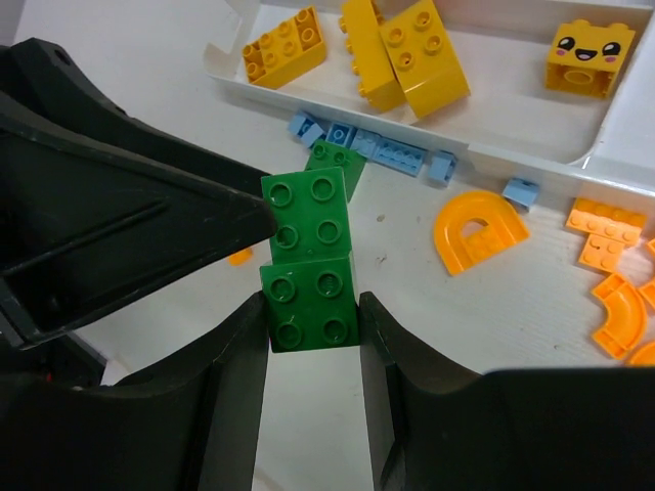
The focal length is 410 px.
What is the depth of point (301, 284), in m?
0.139
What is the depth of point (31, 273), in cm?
12.3
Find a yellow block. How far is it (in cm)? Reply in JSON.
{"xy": [422, 53], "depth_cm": 21.5}
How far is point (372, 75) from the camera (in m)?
0.235
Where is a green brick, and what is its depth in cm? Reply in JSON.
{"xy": [312, 309], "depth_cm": 13.9}
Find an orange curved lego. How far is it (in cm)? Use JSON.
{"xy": [485, 209], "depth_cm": 22.8}
